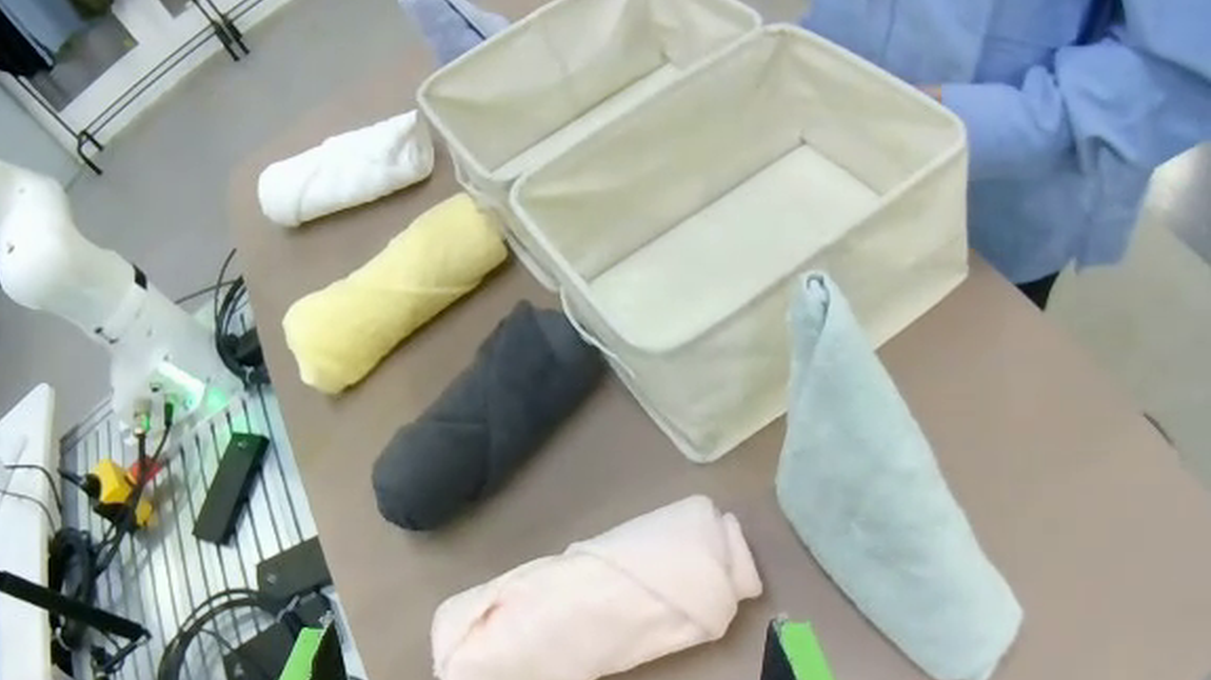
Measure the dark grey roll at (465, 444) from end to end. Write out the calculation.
Actual span ≈ 20.1 cm
Edges: (391, 524), (572, 329)
Span in pixels = sqrt((572 - 391)^2 + (524 - 329)^2) = 266 px
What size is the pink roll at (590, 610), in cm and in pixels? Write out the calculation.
Actual span ≈ 21.3 cm
Edges: (434, 669), (748, 551)
Span in pixels = sqrt((748 - 434)^2 + (669 - 551)^2) = 335 px
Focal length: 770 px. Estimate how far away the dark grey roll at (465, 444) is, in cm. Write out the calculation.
Distance = focal length * actual span / span in pixels = 770 * 20.1 / 266 = 58.2 cm
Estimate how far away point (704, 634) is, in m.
0.452
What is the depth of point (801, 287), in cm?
35.3
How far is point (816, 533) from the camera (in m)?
0.457
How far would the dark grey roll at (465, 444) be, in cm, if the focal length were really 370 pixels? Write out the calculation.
Distance = focal length * actual span / span in pixels = 370 * 20.1 / 266 = 28.0 cm
